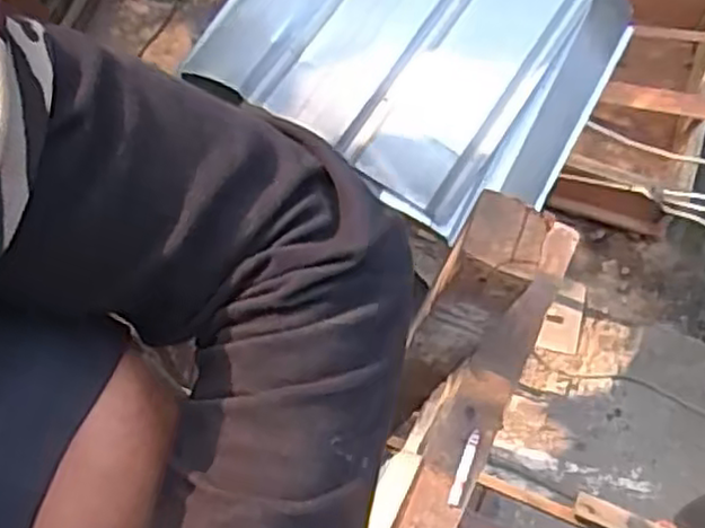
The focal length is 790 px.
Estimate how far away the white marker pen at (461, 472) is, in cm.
69.3
